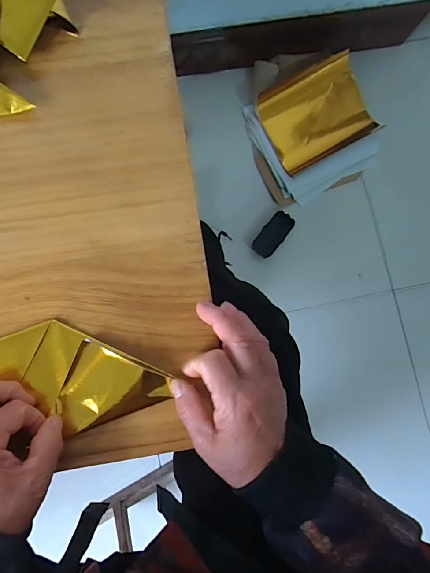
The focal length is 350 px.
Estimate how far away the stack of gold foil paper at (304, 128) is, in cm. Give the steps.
Edges: (279, 56), (335, 186)
Real size ≈ 33.1 cm
Apparent size = √((335 − 279)² + (186 − 56)²) = 142 px
Distance = focal length × real size / apparent size = 350 × 33.1 / 142 = 81.6 cm
